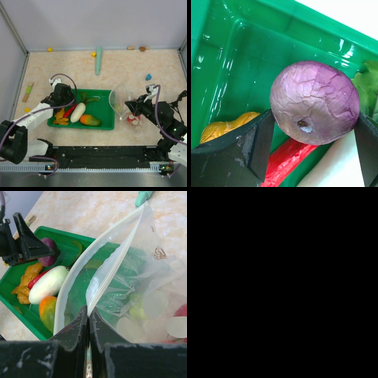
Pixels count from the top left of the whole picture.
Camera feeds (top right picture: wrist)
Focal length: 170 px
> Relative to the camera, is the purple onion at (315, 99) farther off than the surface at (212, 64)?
No
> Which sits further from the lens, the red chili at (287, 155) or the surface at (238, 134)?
The red chili at (287, 155)
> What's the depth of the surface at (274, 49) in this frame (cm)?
Roughly 18.1 cm
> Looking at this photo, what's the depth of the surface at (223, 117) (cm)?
Roughly 18.7 cm
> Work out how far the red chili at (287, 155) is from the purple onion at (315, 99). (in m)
Roughly 0.088 m
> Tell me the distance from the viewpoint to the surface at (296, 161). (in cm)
Roughly 17.2 cm
